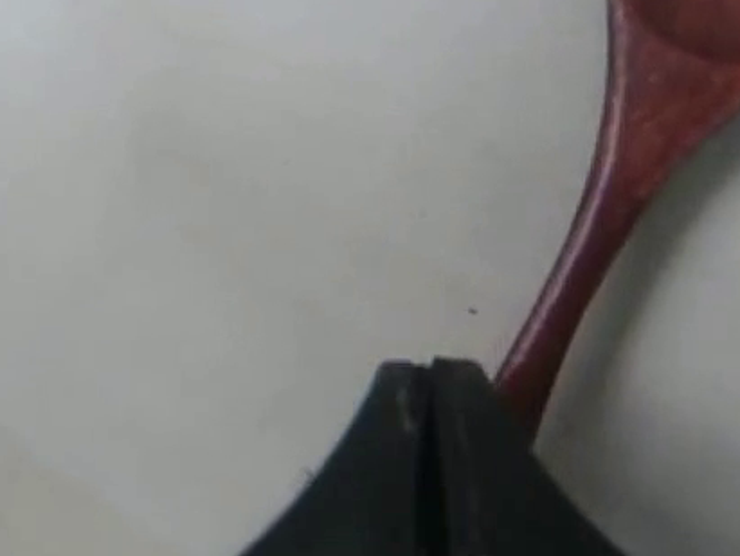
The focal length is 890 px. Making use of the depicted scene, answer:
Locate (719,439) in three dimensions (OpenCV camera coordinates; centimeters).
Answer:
(5.5, 2.6, 14.1)

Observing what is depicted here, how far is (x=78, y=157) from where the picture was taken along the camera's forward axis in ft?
0.582

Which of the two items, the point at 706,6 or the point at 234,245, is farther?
the point at 234,245

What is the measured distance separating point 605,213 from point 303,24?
0.066 m

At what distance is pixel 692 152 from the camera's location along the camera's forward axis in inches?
5.00

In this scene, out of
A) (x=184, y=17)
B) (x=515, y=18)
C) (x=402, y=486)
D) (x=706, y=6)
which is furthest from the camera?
(x=184, y=17)

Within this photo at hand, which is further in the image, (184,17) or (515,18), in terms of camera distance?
(184,17)

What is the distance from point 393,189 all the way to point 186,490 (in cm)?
6.9

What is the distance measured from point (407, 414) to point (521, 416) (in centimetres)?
4.7

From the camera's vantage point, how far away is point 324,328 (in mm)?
162

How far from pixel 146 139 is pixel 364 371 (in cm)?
6.1

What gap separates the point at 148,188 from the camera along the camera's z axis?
17.3 cm

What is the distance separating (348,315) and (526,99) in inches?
1.95

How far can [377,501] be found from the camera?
8.4cm

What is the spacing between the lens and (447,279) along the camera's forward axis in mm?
154

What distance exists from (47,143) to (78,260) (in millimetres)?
24

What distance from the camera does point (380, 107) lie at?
0.510 ft

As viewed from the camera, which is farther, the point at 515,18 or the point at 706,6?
the point at 515,18

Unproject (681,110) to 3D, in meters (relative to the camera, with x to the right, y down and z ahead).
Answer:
(0.045, -0.024, 0.125)

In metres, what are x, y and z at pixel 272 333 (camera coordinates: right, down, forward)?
(-0.018, 0.010, 0.166)

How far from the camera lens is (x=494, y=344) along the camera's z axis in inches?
5.98

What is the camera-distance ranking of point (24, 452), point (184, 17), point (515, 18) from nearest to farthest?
point (515, 18), point (184, 17), point (24, 452)

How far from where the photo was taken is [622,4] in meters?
0.126
